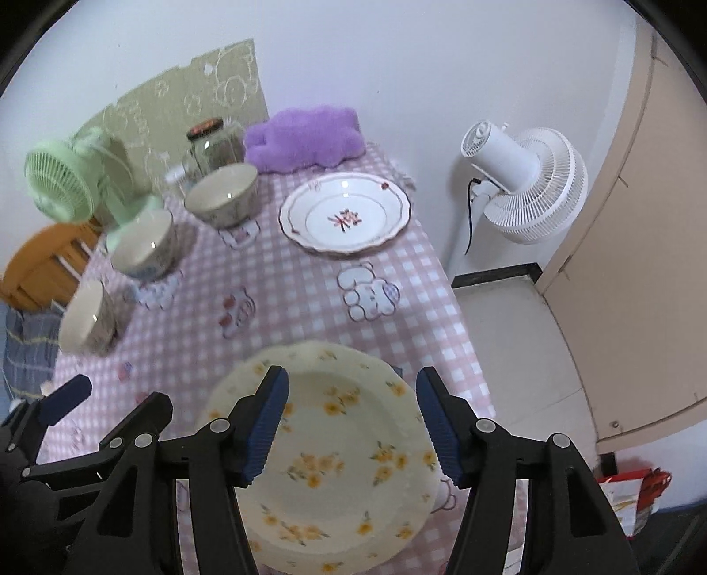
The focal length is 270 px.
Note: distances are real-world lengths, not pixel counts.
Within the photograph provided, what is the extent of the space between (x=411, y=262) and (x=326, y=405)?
199 mm

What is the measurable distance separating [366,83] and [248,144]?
267mm

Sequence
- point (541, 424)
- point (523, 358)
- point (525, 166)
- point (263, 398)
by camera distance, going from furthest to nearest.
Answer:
point (523, 358)
point (541, 424)
point (525, 166)
point (263, 398)

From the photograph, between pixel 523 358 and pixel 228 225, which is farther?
pixel 523 358

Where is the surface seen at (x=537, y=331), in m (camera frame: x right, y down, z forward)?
(0.837, 0.125, 1.018)

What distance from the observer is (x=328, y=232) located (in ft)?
1.184

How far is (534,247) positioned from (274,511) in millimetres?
1259

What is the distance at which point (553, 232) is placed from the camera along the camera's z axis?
1.352 ft

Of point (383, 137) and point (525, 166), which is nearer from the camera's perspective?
point (525, 166)

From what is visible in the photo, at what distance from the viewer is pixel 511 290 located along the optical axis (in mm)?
1130

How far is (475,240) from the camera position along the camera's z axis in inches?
35.36

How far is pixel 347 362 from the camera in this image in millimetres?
226

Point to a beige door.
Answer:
[641,266]

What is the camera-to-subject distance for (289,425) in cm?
22.4

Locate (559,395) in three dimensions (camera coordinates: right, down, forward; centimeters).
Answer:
(88.2, 39.0, 85.8)

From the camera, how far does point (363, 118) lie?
48.4 centimetres

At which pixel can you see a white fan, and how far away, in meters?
(526, 186), 0.432 meters

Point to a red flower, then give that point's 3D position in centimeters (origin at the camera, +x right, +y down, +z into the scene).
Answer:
(345, 219), at (-0.8, -11.8, 37.3)

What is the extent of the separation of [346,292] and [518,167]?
0.428 metres

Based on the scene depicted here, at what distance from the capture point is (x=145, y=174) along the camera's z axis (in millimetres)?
451
